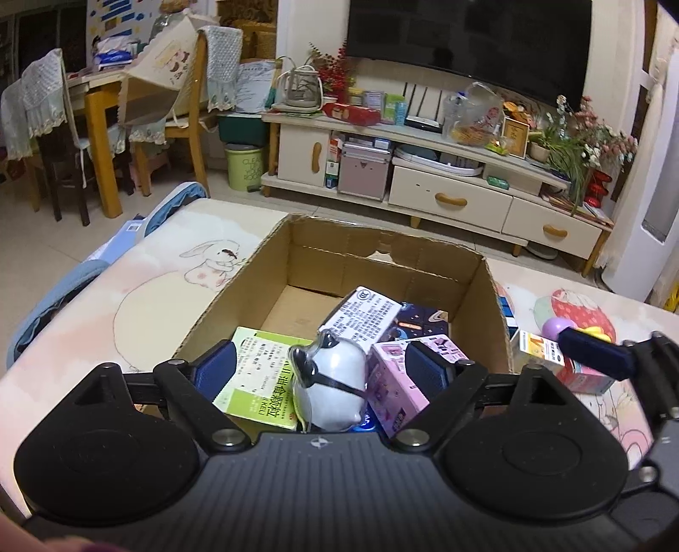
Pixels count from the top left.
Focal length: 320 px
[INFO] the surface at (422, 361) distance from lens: 12 cm
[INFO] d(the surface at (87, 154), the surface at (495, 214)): 190 cm
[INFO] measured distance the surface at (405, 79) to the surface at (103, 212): 167 cm
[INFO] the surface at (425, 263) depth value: 30 cm
